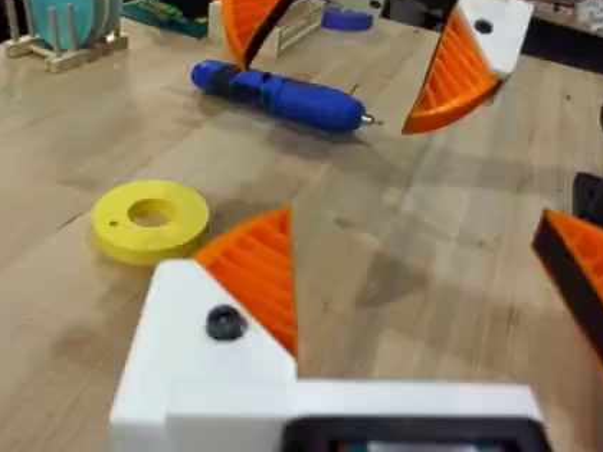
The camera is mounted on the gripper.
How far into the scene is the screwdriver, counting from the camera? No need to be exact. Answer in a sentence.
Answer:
From the viewpoint of this photo, the screwdriver is 582 mm away.
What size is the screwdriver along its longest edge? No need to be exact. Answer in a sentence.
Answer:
Judging from the image, the screwdriver is about 221 mm long.
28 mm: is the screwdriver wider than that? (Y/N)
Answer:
Y
